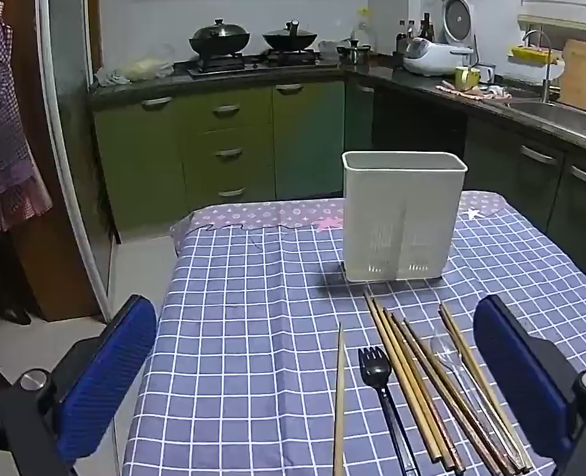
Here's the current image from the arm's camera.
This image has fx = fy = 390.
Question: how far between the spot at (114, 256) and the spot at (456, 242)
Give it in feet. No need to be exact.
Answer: 5 feet

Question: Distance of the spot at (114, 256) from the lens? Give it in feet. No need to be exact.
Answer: 6 feet

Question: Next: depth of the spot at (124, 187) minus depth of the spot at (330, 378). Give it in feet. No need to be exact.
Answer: 5 feet

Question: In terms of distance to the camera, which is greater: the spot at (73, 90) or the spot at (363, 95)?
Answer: the spot at (363, 95)

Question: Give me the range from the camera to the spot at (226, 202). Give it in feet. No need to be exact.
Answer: 7 feet

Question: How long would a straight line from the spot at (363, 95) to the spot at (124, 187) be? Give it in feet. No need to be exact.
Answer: 4 feet

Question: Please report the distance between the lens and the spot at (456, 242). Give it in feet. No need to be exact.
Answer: 2 feet

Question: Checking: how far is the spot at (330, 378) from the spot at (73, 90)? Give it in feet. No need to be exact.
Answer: 5 feet

